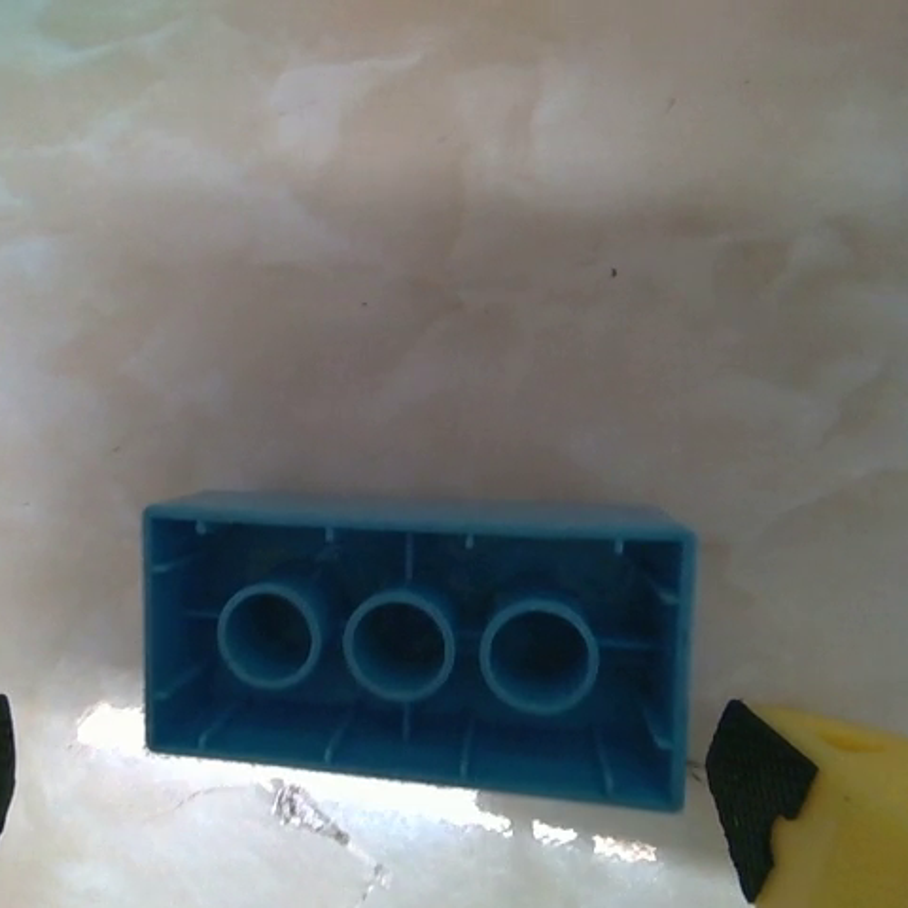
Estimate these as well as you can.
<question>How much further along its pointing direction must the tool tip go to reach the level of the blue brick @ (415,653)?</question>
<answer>About 0.5 inches.</answer>
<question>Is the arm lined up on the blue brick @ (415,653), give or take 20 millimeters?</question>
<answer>yes</answer>
